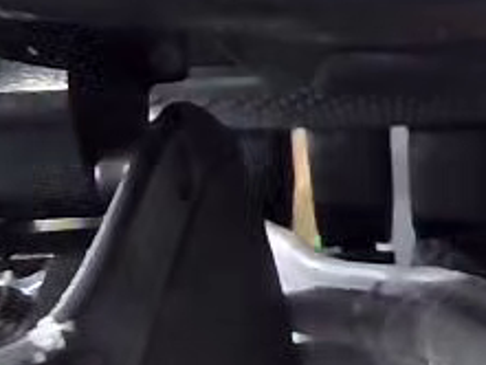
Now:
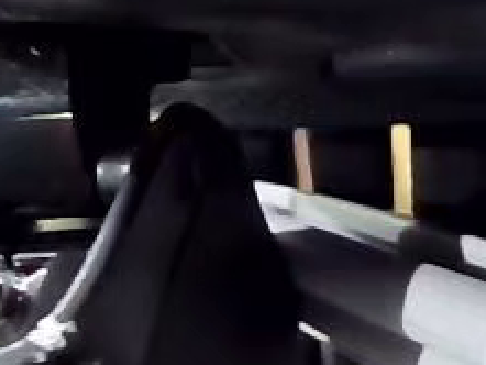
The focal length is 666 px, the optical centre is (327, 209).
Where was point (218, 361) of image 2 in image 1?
on the gripper
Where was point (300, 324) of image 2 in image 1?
on the gripper
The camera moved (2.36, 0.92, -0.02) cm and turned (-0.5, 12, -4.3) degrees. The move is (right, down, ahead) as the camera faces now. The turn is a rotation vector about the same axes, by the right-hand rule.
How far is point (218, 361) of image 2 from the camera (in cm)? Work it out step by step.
In image 1: it moves with the camera, so can't triangulate
Depth ≈ 7.0 cm
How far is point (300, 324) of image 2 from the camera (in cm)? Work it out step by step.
In image 1: it moves with the camera, so can't triangulate
Depth ≈ 8.9 cm
